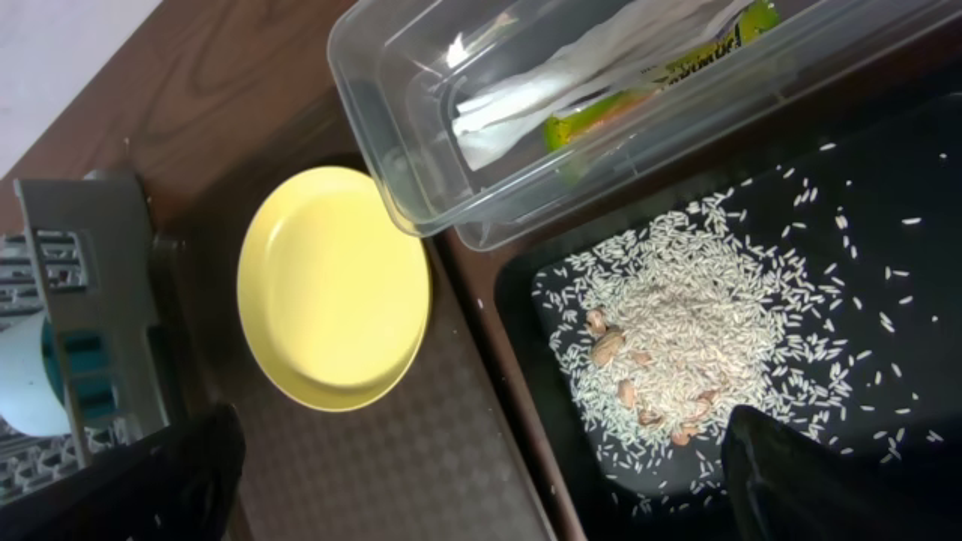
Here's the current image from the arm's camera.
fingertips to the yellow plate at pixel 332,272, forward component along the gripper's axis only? 10.9 in
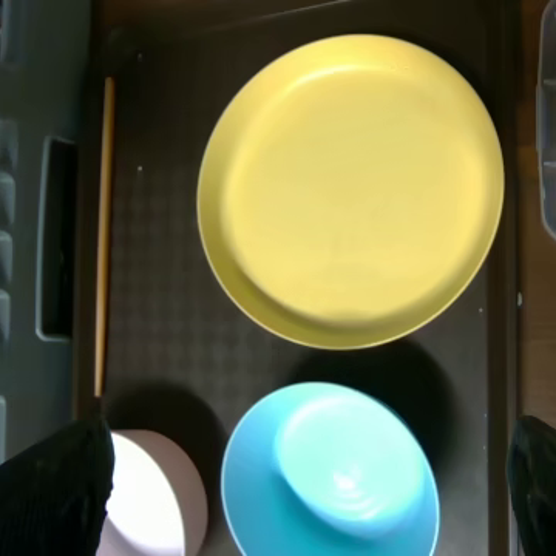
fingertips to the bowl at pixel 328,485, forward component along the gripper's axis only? 6.0 in
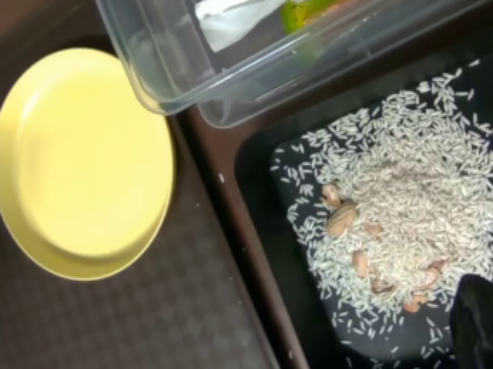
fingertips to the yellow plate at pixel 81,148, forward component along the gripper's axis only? 10.9 in
